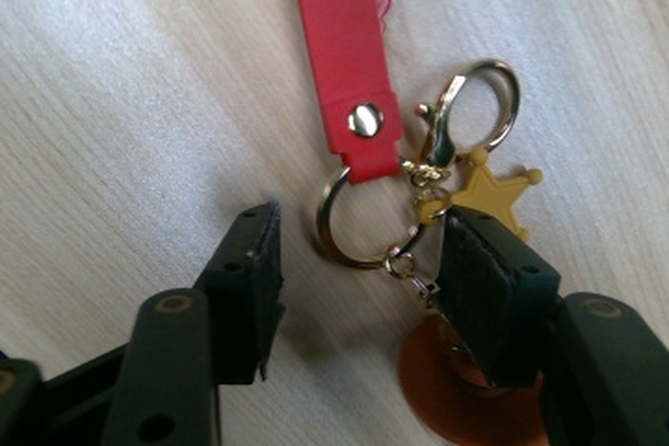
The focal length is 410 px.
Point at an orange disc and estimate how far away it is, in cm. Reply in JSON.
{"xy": [461, 404], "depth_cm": 11.0}
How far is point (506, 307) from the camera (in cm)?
6.9
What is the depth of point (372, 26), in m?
0.087
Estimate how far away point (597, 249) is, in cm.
11.2
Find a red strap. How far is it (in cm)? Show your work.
Location: (341, 23)
Endpoints: (318, 93), (390, 84)
Size in pixels = sqrt((390 - 318)^2 + (93 - 84)^2) = 73 px
Real size ≈ 1.6 cm
Distance from the camera = focal length * real size / size in pixels = 410 * 1.6 / 73 = 9.0 cm
